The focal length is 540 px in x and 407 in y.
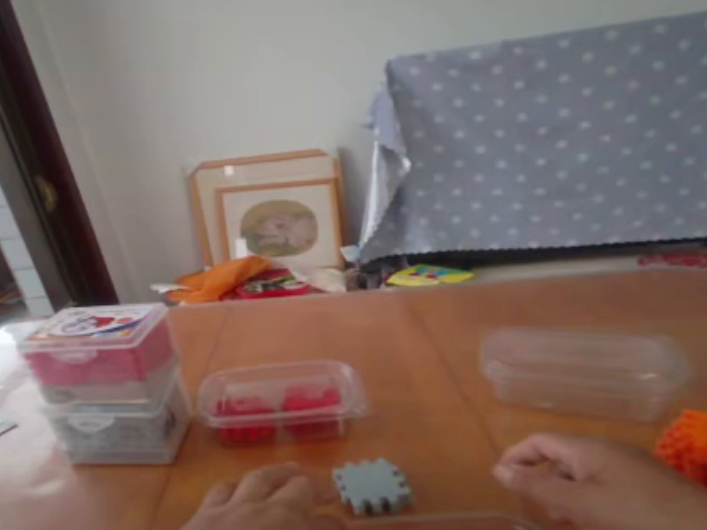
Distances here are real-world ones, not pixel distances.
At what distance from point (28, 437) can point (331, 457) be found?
13.70 inches

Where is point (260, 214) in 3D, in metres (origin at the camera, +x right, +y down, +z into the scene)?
(-0.307, -0.213, 1.681)

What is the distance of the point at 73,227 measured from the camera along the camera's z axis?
4.847 ft

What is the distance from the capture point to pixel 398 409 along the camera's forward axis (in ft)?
1.957

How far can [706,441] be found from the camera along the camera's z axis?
42.2 cm

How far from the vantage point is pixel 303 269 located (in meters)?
1.624

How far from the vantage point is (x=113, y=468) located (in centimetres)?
49.3

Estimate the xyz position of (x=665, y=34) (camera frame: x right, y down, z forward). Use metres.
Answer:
(0.650, -0.669, 1.356)

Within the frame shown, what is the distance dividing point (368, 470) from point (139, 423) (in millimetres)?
215

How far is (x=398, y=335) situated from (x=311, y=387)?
0.764 ft

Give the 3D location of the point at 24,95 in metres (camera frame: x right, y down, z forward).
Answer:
(-0.877, -0.603, 1.277)

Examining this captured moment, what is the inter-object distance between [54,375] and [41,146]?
1221mm

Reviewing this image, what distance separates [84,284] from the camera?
1.539 metres

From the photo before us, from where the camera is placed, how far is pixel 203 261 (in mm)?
1787

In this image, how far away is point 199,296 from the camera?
1.482 meters

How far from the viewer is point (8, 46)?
121.5 centimetres

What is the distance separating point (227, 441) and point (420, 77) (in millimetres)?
1200
